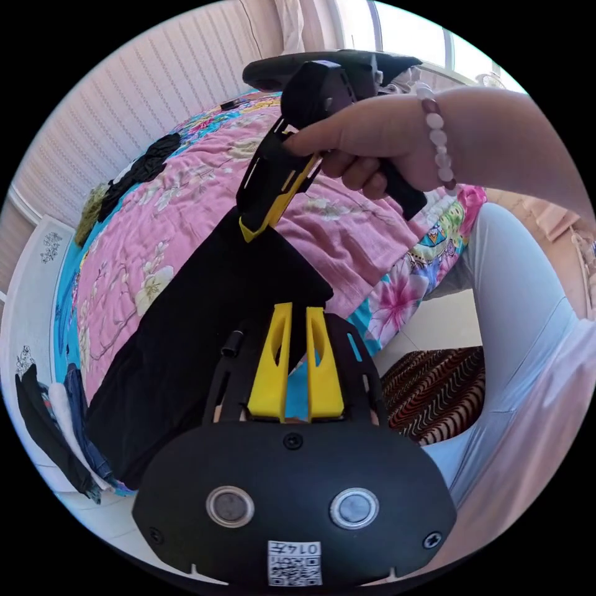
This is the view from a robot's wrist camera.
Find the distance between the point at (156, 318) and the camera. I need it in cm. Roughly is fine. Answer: 21 centimeters
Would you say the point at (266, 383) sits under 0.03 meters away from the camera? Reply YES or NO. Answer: NO
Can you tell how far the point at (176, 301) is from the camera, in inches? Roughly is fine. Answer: 8 inches
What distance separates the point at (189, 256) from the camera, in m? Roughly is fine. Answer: 0.24 meters
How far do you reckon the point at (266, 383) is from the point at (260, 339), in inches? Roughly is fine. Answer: 1 inch
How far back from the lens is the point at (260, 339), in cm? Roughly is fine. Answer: 9 centimeters
